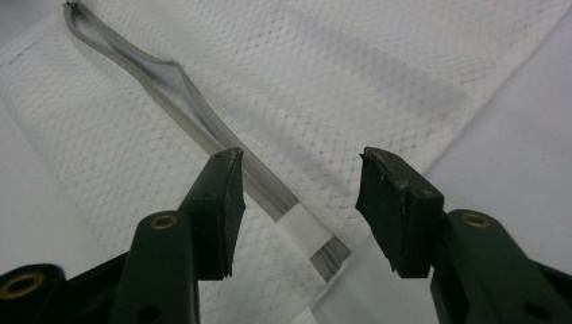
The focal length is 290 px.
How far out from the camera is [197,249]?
73 mm

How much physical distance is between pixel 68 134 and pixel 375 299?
203 mm

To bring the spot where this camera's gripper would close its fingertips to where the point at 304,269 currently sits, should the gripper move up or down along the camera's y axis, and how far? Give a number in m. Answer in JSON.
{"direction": "down", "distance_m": 0.044}

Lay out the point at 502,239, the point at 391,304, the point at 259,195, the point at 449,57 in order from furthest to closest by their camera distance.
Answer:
1. the point at 449,57
2. the point at 259,195
3. the point at 391,304
4. the point at 502,239

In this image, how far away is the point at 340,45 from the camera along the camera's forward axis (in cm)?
19.2

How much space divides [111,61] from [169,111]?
0.066m

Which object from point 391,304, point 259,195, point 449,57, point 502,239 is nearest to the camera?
point 502,239

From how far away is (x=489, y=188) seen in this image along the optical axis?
0.146 m

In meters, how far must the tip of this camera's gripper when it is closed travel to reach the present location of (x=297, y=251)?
0.046

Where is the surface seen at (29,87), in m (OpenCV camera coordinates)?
(-0.183, -0.053, 0.208)

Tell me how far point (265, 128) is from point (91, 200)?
0.107 m

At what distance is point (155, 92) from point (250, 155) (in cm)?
8.1

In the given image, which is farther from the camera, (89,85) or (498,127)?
(89,85)

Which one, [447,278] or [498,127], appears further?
[498,127]

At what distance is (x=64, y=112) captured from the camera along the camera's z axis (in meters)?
0.195

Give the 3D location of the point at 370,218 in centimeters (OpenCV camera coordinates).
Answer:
(2.7, 1.8, 9.4)

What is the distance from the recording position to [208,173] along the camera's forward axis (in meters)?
0.085

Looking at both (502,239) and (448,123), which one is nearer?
(502,239)

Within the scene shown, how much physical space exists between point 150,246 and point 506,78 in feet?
0.668

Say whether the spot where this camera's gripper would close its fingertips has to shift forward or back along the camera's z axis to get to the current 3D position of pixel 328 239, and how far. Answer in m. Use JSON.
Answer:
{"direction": "forward", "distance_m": 0.028}

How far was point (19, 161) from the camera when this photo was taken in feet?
0.599

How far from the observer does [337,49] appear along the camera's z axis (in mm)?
191

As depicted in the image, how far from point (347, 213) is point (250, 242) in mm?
50

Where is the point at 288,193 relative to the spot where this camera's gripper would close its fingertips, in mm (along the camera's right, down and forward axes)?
(-8, 10, 42)

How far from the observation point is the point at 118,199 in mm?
163

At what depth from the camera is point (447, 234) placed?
0.067 metres

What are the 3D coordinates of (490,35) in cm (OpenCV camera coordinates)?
(13.0, -8.0, 18.5)
